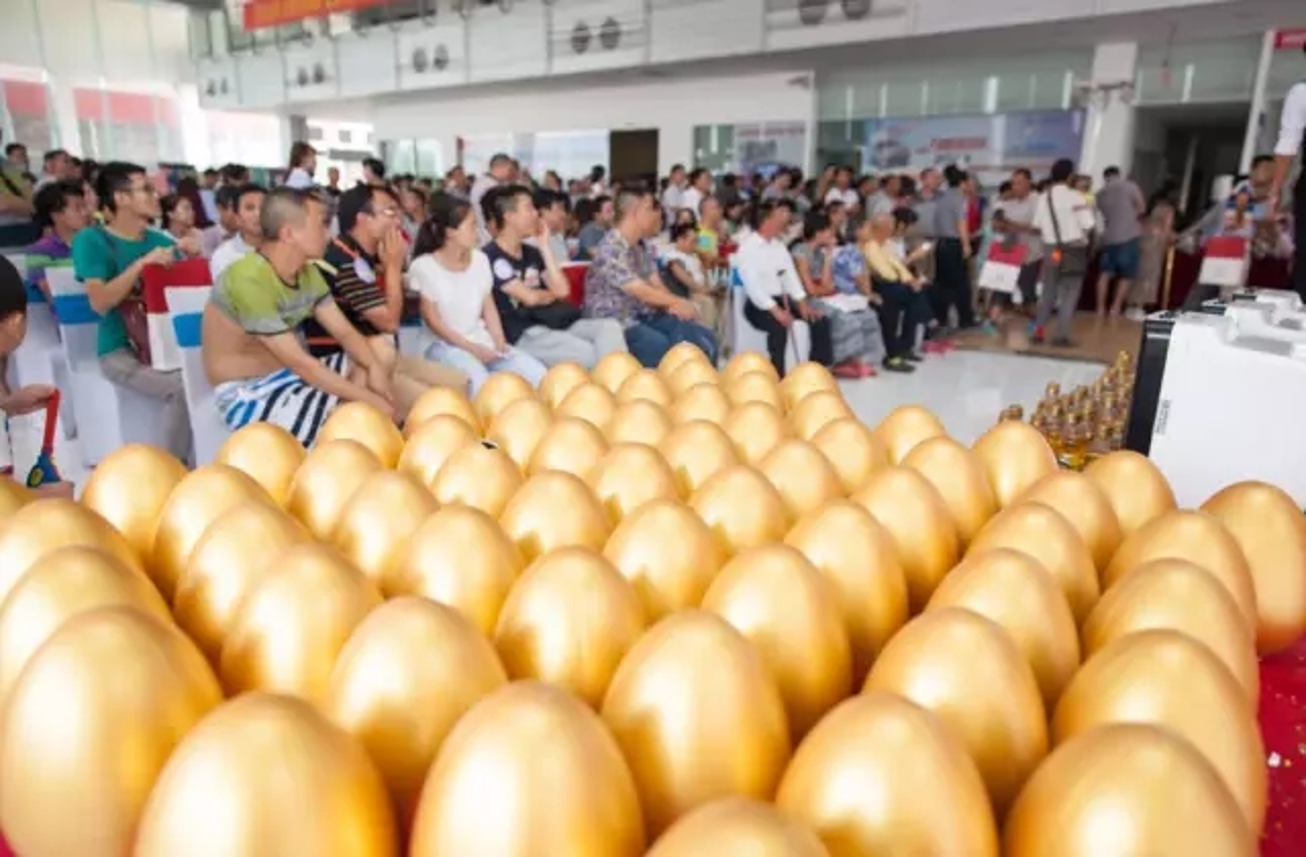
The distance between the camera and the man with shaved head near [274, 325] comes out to 4.50 metres.
